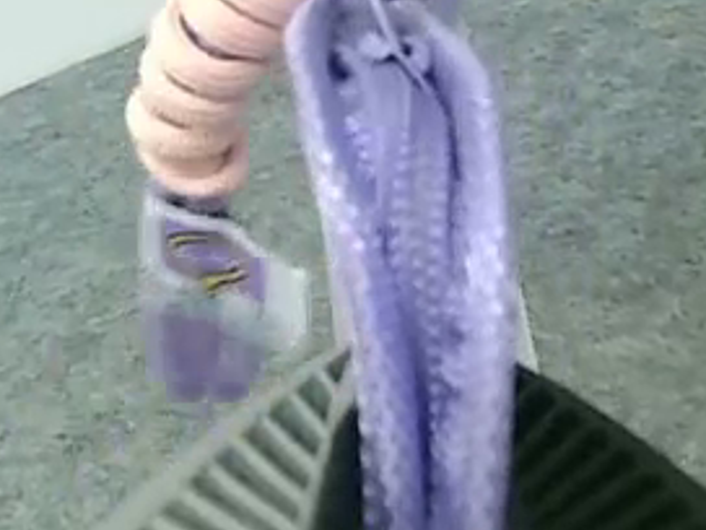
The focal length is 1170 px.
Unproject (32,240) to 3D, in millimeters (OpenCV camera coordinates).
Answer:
(-122, -10, 469)

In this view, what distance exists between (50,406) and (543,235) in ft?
0.576

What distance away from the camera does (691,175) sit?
1.402 feet

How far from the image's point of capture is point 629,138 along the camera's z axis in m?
0.449

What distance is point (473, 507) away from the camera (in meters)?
0.111

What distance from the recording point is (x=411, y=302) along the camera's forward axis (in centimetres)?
11.6

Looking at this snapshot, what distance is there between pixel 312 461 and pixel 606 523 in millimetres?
27

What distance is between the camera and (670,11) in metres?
0.508

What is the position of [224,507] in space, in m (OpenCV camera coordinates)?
(-0.011, 0.021, 0.104)

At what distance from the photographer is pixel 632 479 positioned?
0.106m

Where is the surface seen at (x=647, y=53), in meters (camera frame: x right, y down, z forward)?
(0.126, -0.091, 0.489)

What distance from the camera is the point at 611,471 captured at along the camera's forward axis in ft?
0.352

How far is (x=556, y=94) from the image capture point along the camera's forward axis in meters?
0.478

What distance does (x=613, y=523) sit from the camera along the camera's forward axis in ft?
0.330
